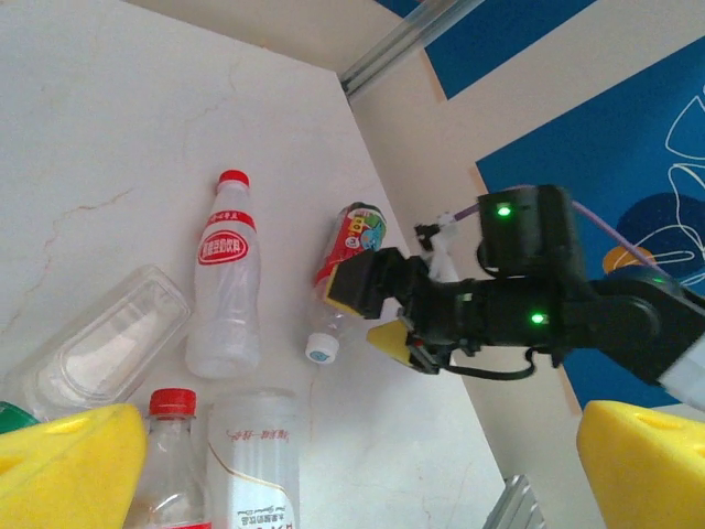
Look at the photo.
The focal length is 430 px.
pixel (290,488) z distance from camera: 30.5 centimetres
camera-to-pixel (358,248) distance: 48.6 centimetres
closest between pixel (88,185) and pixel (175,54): pixel (88,185)
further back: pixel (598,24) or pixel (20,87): pixel (598,24)
